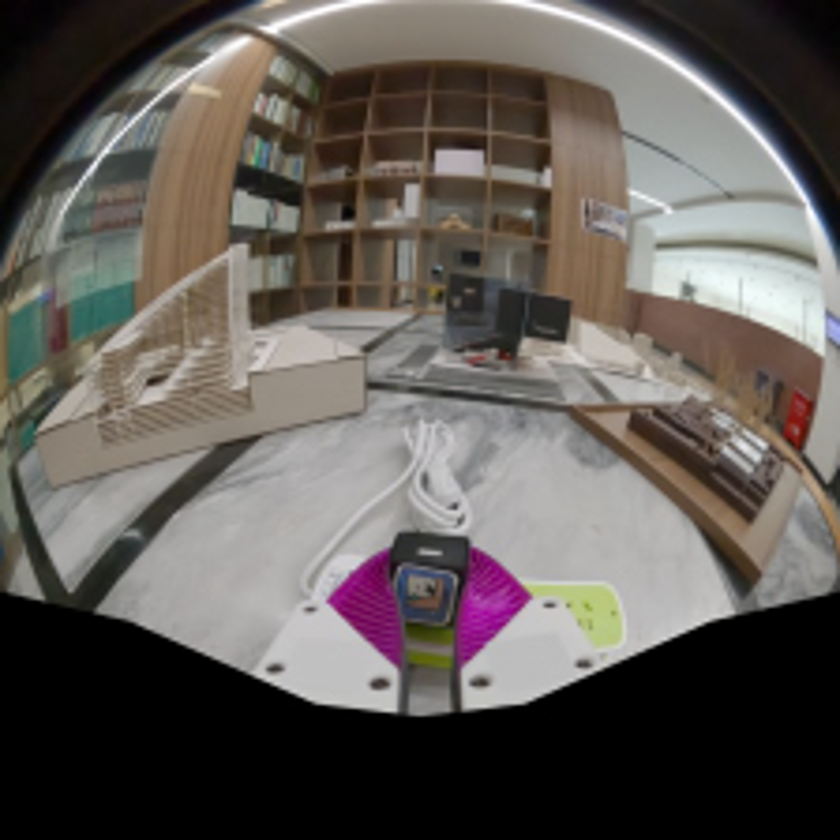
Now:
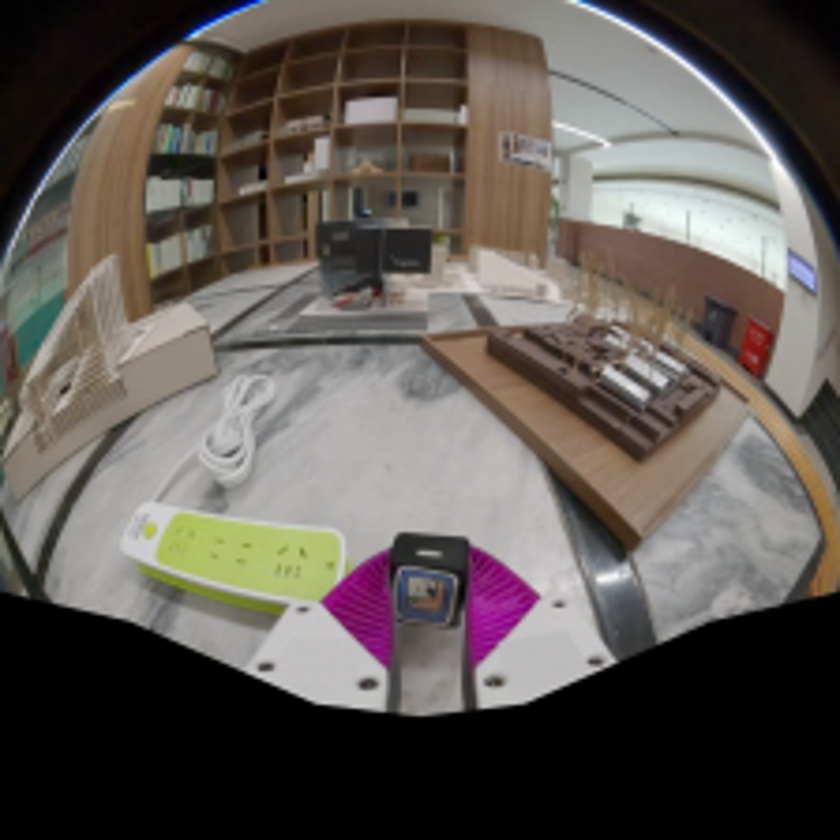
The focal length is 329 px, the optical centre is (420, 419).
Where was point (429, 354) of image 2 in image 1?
[581, 424]
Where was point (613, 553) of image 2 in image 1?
[744, 589]
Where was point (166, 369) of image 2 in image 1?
[309, 393]
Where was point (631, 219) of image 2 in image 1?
[687, 289]
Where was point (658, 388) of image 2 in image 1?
[755, 463]
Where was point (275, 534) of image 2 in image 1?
[553, 592]
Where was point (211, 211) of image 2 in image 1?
[296, 241]
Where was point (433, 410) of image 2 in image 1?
[608, 478]
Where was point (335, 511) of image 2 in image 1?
[568, 569]
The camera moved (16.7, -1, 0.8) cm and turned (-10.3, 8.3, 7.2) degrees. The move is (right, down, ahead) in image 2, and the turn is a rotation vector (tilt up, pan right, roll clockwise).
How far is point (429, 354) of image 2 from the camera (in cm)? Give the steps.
Match in image 1: (581, 424)
Lens distortion: too large to triangulate
Depth by eye: about 50.1 cm
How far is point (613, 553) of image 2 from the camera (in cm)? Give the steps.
Match in image 1: (744, 589)
Lens distortion: too large to triangulate
Depth by eye: about 21.5 cm
